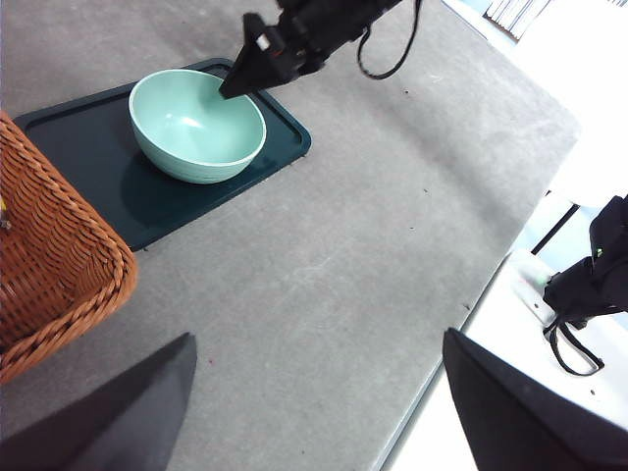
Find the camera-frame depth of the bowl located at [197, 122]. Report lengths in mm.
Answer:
469 millimeters
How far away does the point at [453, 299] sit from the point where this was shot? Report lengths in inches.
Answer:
19 inches
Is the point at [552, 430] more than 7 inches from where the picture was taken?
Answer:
no
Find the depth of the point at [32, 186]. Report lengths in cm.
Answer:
32 centimeters
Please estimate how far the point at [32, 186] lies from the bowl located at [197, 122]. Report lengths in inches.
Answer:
7 inches
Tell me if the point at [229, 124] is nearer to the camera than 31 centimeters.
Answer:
no
